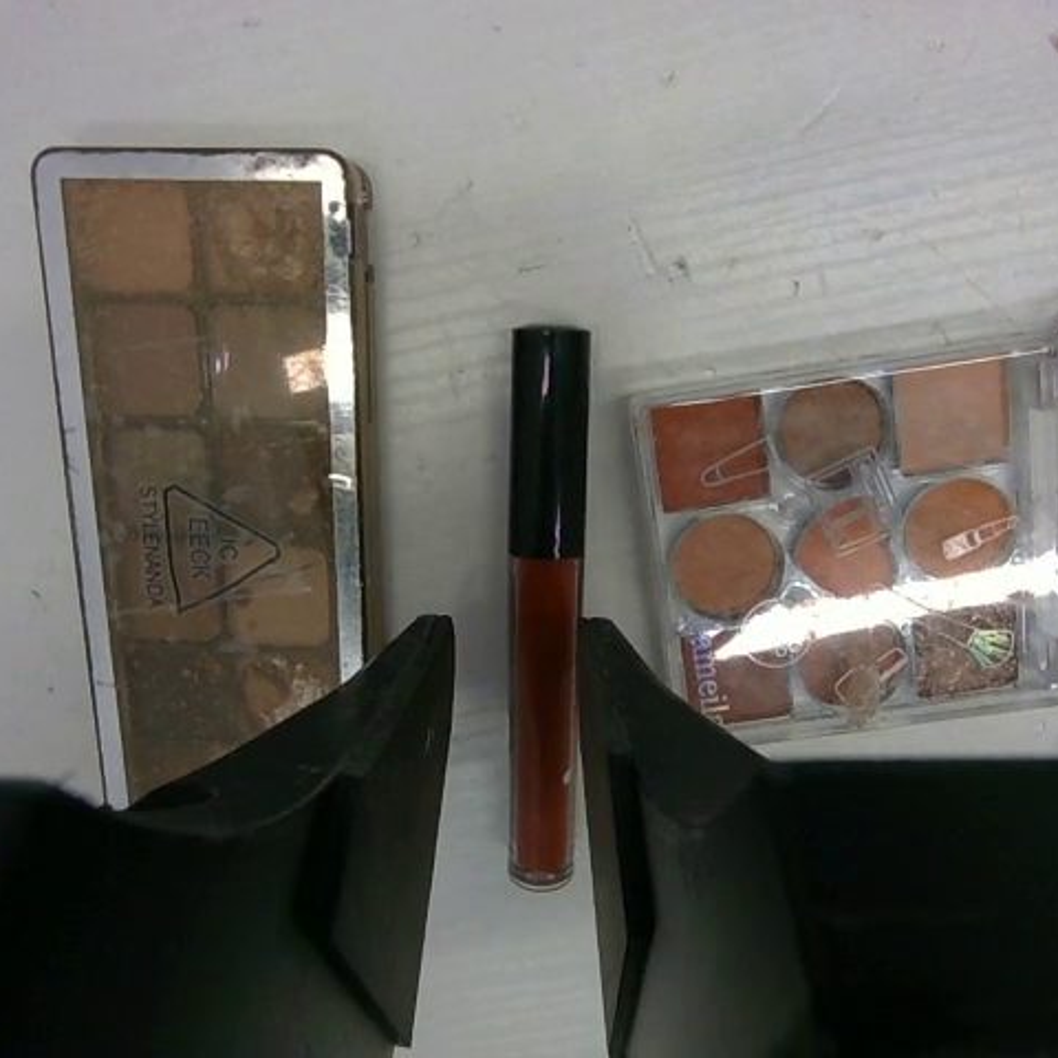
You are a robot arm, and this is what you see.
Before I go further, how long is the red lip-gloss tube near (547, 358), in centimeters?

10.4 centimeters

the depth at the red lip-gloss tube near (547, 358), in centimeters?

13.9 centimeters

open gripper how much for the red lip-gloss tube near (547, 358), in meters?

0.011 meters

